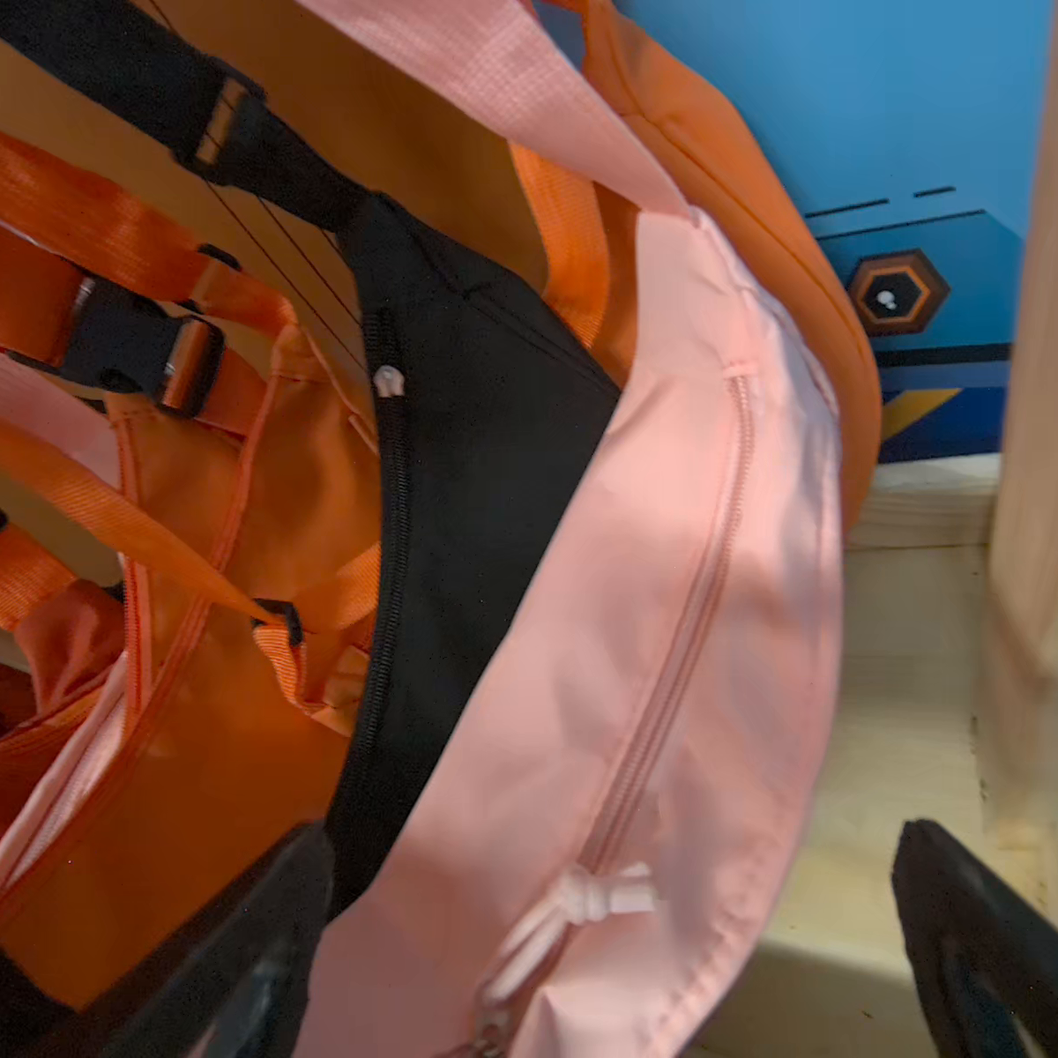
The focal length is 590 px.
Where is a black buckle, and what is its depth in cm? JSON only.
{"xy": [122, 343], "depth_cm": 24.3}
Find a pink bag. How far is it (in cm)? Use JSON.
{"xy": [557, 920], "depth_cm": 14.1}
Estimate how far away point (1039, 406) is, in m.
0.093
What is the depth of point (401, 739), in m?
0.248
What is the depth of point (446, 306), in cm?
20.8
